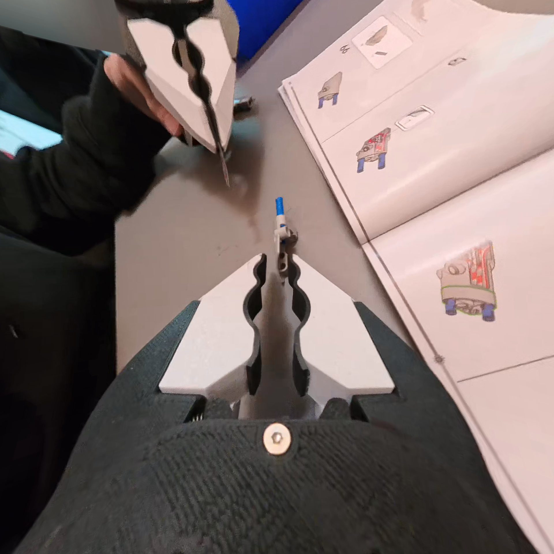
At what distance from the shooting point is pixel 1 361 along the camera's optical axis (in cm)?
20.3

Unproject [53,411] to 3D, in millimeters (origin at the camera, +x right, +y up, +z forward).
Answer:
(-203, -122, 211)

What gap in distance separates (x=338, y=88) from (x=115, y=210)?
318 millimetres

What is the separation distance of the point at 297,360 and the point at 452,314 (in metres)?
0.074

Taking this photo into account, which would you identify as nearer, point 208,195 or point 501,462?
point 501,462

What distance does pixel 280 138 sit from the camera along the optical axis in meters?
0.210

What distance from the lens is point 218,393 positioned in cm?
6.5

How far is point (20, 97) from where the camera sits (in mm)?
898

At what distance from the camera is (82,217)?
327mm

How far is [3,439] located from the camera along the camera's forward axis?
0.187 meters

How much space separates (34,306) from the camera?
23.6 cm

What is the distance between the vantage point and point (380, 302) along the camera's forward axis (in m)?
0.126

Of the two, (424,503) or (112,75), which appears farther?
(112,75)

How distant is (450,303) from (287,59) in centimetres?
28.2

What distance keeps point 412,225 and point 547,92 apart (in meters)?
0.075

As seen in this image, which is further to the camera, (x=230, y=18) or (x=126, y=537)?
(x=230, y=18)

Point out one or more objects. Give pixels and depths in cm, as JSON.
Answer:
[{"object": "thin flat strip", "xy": [224, 168], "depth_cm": 16.0}]

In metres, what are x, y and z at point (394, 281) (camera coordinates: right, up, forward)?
(0.057, -0.002, 0.112)
